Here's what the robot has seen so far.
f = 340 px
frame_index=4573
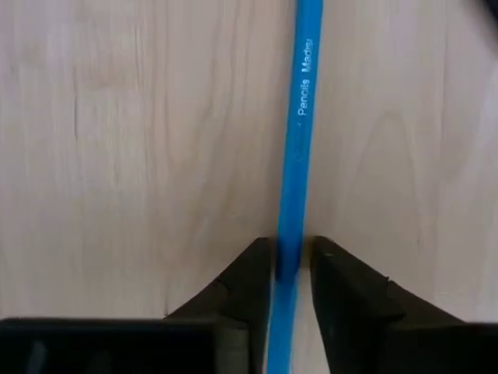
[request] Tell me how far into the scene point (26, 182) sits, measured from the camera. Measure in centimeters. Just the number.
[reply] 8.4
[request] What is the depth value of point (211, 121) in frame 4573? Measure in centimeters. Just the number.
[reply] 8.4
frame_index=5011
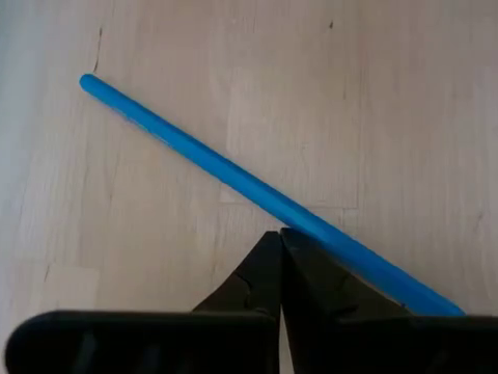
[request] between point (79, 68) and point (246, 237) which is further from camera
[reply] point (79, 68)
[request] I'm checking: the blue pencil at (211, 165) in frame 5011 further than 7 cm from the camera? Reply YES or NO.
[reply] YES
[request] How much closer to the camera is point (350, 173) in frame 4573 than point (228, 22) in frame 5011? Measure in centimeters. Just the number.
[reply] 3.7
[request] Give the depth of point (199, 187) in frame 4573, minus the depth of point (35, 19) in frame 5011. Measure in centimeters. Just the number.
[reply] -6.3
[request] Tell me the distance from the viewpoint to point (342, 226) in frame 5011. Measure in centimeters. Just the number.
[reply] 9.9
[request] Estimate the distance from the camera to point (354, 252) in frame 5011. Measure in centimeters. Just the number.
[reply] 9.4
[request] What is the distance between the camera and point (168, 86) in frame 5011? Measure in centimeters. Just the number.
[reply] 12.6
